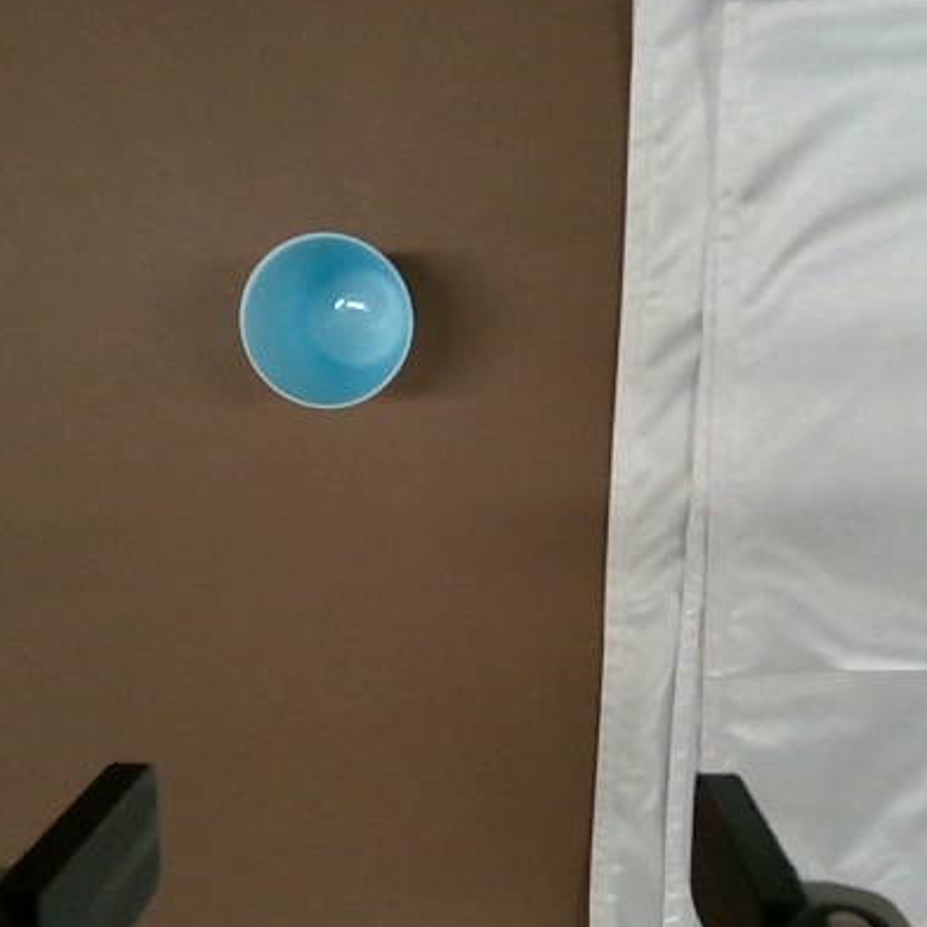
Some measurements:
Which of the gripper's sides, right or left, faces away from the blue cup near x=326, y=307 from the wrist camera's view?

Right.

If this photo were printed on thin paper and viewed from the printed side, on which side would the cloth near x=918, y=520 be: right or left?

Right.

